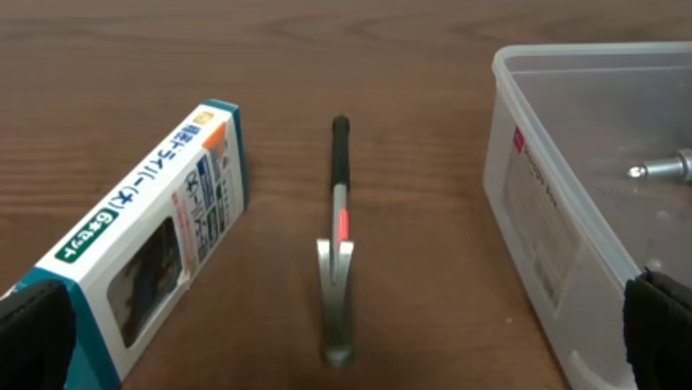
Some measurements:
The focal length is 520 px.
lateral correction for the box at (129, 258) - Left
the container at (603, 104) L/R - Right
